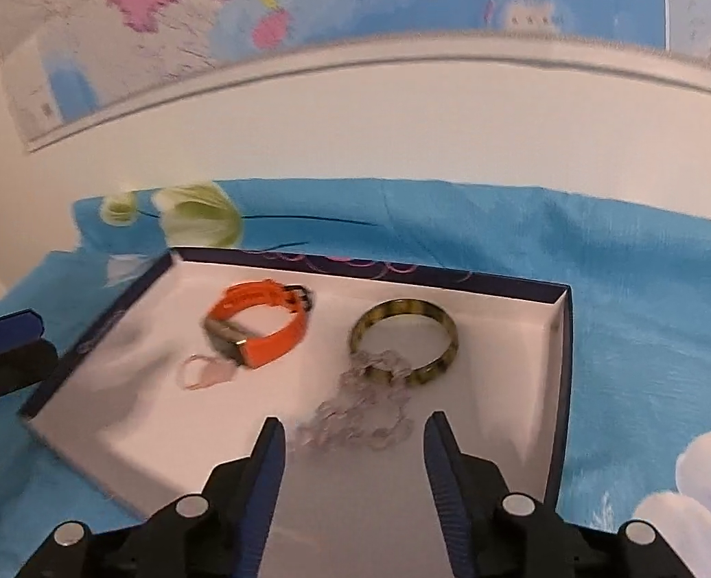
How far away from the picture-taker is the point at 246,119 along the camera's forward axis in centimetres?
34.1

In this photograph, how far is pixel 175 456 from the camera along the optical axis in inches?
7.91

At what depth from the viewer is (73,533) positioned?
0.06m

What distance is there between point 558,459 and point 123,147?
1.650 feet

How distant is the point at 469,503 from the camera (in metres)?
0.08

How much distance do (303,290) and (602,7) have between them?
26.9 cm

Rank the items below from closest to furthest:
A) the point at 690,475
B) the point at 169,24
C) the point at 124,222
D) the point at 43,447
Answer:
the point at 690,475 < the point at 43,447 < the point at 169,24 < the point at 124,222

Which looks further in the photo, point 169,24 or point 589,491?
point 169,24

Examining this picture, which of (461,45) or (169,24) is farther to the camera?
(169,24)

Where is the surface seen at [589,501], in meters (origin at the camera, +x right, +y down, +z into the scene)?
(0.103, 0.090, 0.145)

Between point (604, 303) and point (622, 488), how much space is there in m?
0.13

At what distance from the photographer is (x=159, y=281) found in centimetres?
31.8

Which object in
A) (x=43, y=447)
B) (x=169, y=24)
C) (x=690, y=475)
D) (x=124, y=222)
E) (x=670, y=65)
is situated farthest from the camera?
(x=124, y=222)

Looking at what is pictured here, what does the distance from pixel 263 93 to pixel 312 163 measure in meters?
0.07

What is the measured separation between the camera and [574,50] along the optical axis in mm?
209

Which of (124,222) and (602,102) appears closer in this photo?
(602,102)

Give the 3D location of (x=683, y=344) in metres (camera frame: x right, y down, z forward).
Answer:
(0.197, 0.029, 0.195)

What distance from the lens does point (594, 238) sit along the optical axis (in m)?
0.26

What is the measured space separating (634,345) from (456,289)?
0.372 feet

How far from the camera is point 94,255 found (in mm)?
430

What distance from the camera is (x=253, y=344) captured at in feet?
0.76

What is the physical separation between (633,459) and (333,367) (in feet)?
0.55

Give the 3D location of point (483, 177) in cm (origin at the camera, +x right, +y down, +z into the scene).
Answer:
(9.3, -8.2, 29.1)
